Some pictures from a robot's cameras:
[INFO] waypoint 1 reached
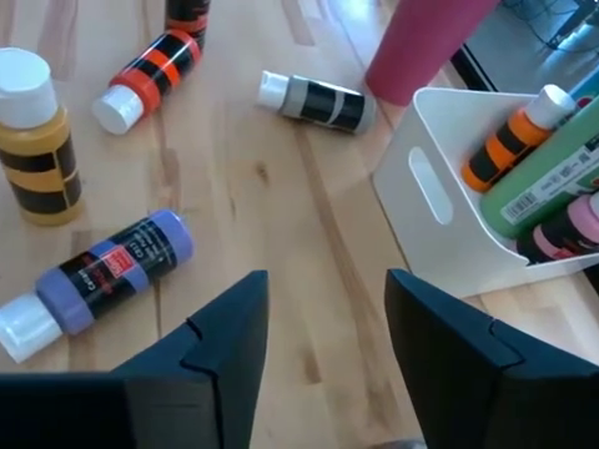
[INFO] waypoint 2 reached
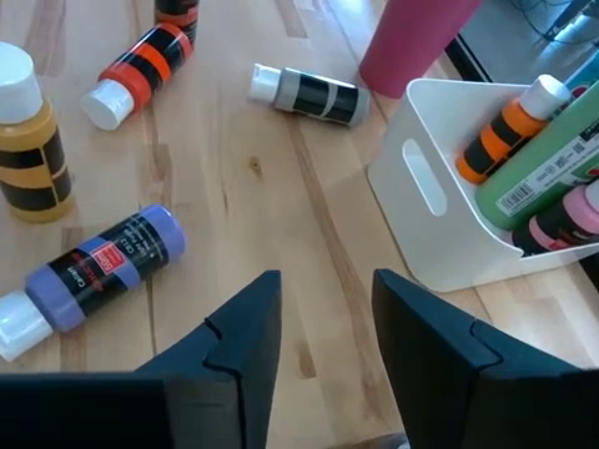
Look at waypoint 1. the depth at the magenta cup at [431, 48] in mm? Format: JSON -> {"result_mm": 352}
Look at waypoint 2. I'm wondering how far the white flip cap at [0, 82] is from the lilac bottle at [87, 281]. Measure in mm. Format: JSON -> {"result_mm": 92}
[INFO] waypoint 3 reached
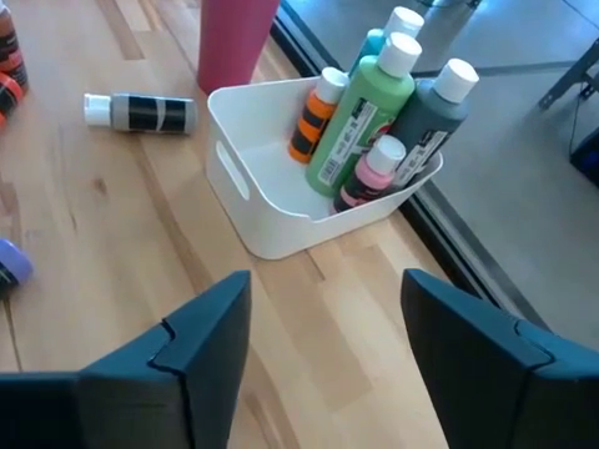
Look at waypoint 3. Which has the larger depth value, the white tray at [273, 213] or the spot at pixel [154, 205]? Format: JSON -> {"result": "spot at pixel [154, 205]"}
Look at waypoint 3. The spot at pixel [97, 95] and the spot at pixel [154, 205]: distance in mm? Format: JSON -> {"result_mm": 144}
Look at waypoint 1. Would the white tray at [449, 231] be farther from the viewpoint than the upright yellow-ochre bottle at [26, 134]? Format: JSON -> {"result": true}
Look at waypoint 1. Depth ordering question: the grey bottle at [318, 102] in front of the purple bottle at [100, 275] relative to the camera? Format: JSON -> {"result": false}
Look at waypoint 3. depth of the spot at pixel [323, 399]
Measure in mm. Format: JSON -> {"result_mm": 303}
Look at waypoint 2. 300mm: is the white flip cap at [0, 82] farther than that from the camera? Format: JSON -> {"result": false}
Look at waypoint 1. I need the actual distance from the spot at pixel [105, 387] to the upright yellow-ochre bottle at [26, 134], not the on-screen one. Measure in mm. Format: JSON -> {"result_mm": 186}
